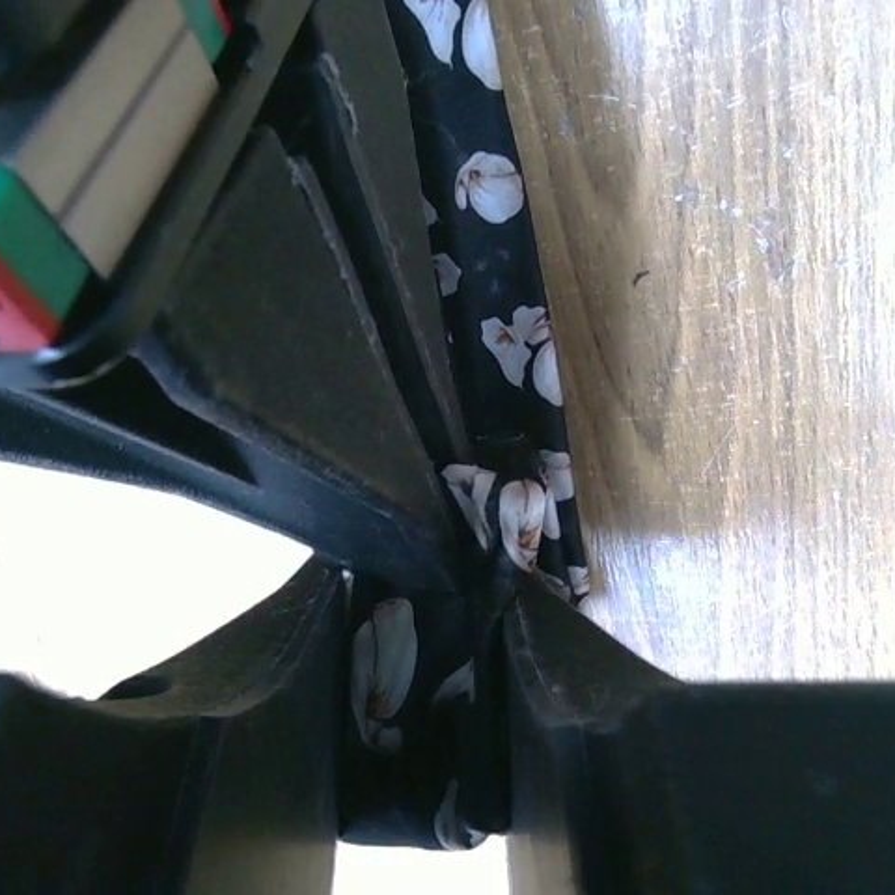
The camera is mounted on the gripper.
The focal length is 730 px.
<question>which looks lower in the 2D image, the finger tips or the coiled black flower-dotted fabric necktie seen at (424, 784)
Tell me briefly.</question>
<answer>In the 2D image, the coiled black flower-dotted fabric necktie seen at (424, 784) appears lower than the finger tips.</answer>
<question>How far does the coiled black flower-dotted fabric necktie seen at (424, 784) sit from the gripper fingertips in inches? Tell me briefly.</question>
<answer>Estimated at 2.0 in.</answer>
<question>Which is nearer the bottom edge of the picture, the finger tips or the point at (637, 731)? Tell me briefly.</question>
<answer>The point at (637, 731) is closer to the bottom edge than the finger tips.</answer>
